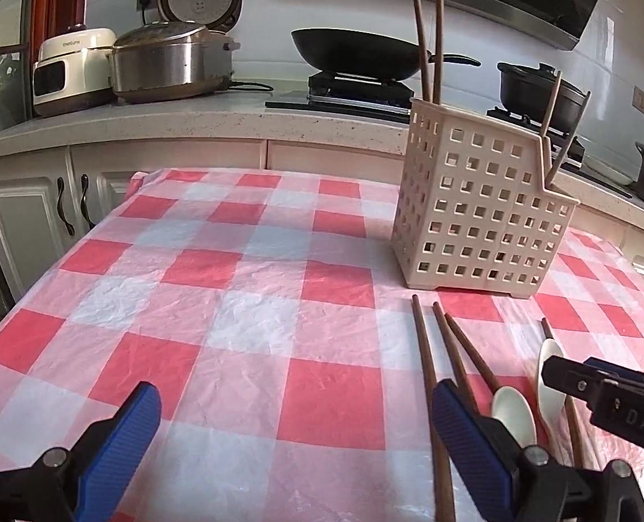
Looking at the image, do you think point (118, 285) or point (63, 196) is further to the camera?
point (63, 196)

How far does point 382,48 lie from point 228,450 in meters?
0.682

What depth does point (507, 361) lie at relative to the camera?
21.9 centimetres

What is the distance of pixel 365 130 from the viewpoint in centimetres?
46.5

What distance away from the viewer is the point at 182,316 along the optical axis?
22.3 cm

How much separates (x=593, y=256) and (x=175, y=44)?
0.867 meters

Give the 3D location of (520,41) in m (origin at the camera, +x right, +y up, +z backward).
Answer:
(0.656, 0.730, -0.823)

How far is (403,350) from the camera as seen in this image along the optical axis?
221 mm

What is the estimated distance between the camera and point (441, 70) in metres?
0.222

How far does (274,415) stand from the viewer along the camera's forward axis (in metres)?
0.168

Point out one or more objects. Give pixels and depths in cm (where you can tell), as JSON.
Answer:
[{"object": "wok", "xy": [353, 53], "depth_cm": 59.6}, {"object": "chopsticks", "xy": [431, 399]}, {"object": "red-and-white checked table", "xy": [240, 315], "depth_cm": 23.3}, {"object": "counter", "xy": [185, 118], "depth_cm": 46.1}, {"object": "beige perforated utensil caddy", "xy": [483, 213], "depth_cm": 24.7}]

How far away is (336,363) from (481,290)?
0.168m

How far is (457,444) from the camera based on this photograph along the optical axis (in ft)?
0.296

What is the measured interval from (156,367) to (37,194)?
643 mm

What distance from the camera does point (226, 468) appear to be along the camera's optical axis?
137 mm

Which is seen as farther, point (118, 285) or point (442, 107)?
point (118, 285)

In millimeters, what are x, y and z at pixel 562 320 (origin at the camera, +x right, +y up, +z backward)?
(234, -51, -271)

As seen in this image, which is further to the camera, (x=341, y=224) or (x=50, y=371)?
(x=341, y=224)
